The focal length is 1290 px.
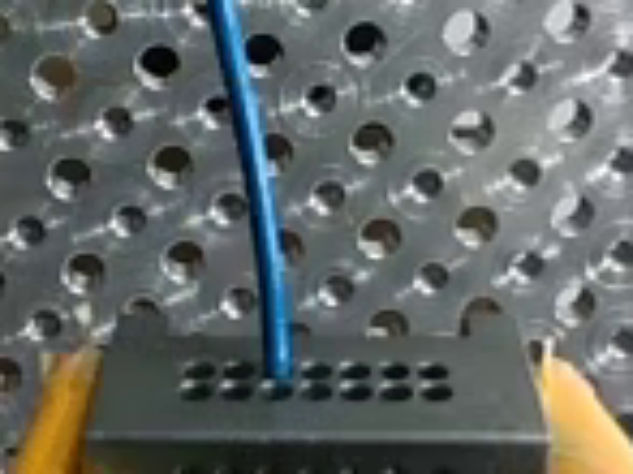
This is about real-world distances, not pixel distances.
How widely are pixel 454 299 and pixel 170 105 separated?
0.072m

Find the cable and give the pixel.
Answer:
(230, 32)

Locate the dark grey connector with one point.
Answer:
[307, 411]

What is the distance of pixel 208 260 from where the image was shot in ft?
0.857

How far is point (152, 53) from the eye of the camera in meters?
0.249

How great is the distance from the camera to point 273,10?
0.808ft

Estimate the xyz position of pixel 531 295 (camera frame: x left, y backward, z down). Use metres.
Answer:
(-0.045, -0.271, 0.012)

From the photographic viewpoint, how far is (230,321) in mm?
266

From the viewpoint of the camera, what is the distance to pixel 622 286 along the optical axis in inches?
10.75

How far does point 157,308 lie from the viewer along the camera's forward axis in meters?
0.264

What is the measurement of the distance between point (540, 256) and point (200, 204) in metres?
0.071

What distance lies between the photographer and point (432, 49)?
9.93 inches

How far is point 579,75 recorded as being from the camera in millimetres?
257

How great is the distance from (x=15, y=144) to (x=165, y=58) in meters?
0.034

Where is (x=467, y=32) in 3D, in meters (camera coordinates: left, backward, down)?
(-0.030, -0.258, -0.041)
